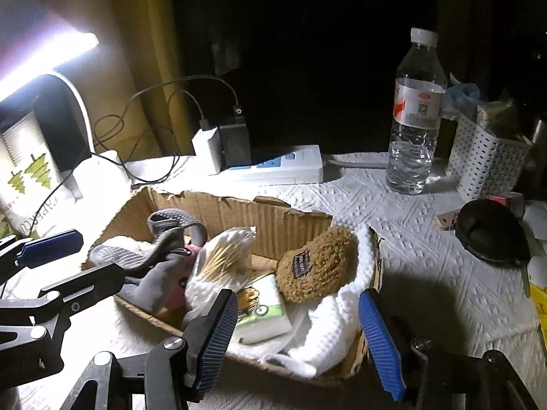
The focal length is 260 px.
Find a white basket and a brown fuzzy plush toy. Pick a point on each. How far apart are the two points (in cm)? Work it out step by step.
White basket: pixel (486, 164), depth ≈ 27.1 cm
Brown fuzzy plush toy: pixel (312, 272), depth ≈ 18.8 cm
Gap across the image ≈ 26.8 cm
Depth gap = 27.1 - 18.8 = 8.3 cm
Straight-line distance = sqrt(gap across the image^2 + depth gap^2) = sqrt(26.8^2 + 8.3^2) = 28.1 cm
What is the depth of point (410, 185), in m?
0.332
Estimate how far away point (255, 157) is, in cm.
37.3
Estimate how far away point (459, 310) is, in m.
0.212
